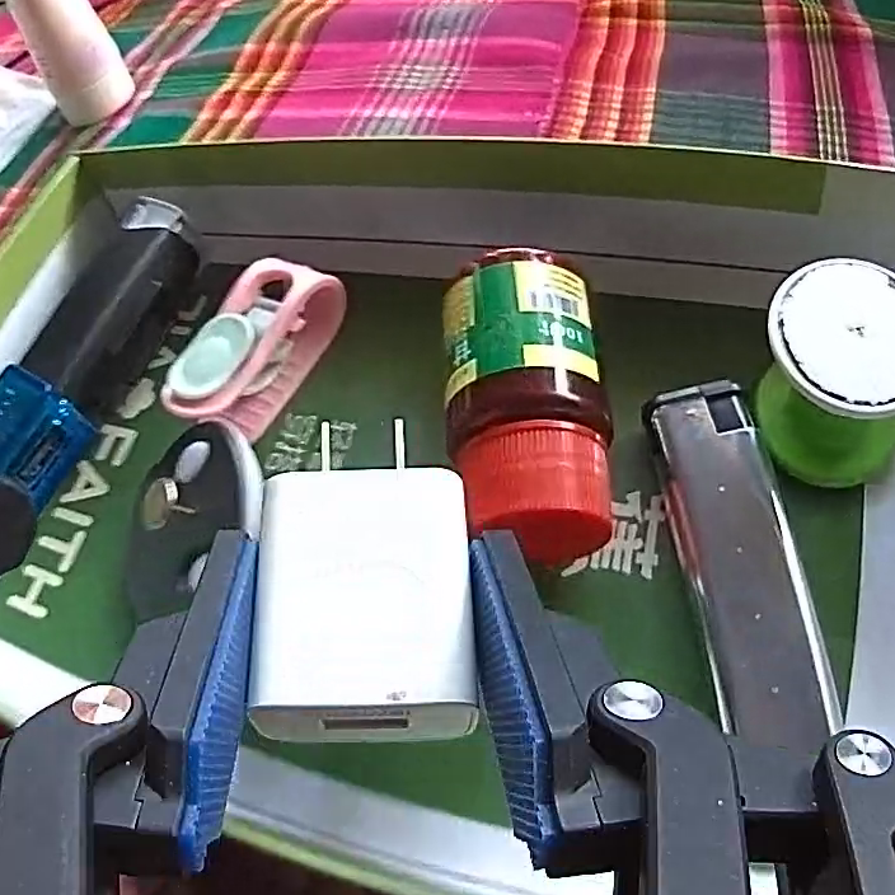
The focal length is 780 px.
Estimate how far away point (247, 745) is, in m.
0.137
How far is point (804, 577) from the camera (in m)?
0.117
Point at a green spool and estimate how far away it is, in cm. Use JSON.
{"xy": [846, 383], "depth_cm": 11.3}
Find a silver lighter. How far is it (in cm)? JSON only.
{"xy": [744, 561], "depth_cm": 12.2}
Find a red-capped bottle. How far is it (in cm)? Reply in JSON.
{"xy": [528, 383], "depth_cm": 13.3}
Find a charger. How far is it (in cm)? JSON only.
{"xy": [366, 612], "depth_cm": 10.5}
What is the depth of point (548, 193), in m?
0.172
